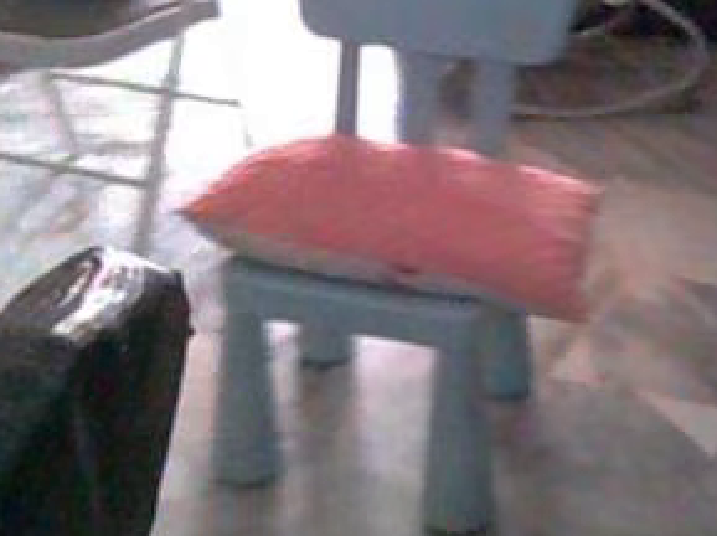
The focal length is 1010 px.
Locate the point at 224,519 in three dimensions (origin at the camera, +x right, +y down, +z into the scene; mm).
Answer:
(-147, 280, 1157)

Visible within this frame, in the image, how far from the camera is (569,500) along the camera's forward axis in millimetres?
1165

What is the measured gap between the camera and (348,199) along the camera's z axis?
1.07m

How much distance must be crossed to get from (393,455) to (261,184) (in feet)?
1.24

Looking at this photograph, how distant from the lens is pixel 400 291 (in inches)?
40.11

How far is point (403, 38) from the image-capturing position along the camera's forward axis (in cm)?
116.5

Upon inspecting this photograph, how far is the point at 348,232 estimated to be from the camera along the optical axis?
1027 mm

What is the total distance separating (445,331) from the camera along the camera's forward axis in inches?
39.36

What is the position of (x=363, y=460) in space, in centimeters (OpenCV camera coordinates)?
(0.9, 23.1, 123.3)

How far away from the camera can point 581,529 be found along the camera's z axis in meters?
1.13

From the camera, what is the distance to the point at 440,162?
3.709 feet

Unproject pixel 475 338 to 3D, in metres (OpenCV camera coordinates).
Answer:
(0.118, 0.070, 1.011)

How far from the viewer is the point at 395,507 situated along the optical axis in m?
1.17
